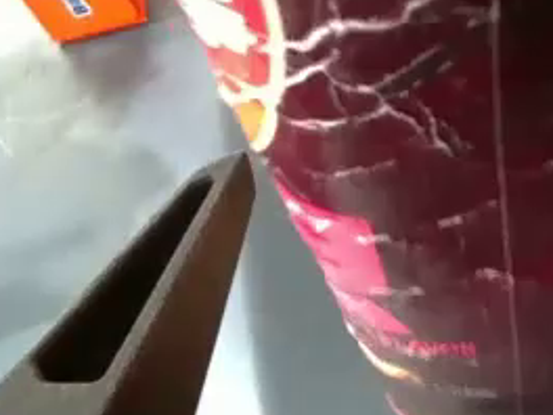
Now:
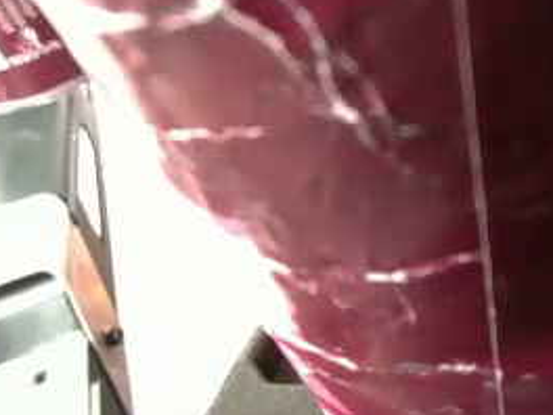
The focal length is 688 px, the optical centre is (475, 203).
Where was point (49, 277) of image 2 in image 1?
out of view
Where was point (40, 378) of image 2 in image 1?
out of view
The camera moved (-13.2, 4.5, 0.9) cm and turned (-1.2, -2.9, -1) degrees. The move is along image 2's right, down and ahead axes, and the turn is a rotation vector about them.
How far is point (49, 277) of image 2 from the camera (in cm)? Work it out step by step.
Match in image 1: out of view, so can't triangulate
Estimated depth ≈ 33.0 cm
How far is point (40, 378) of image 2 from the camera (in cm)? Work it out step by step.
Match in image 1: out of view, so can't triangulate
Estimated depth ≈ 33.0 cm
